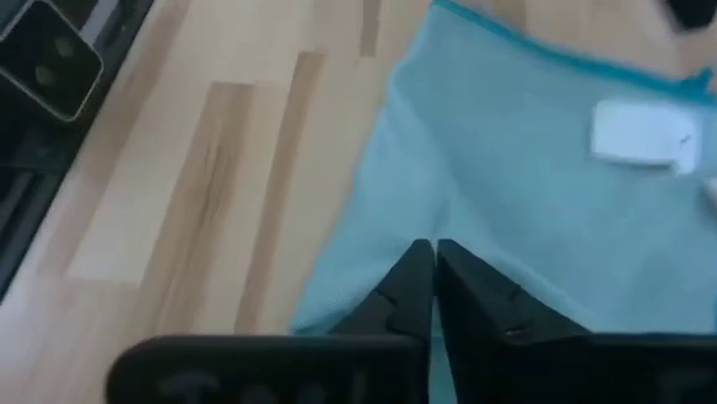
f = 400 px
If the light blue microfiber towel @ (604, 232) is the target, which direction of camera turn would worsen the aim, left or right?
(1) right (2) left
2
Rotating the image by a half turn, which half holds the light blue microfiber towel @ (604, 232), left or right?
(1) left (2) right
1
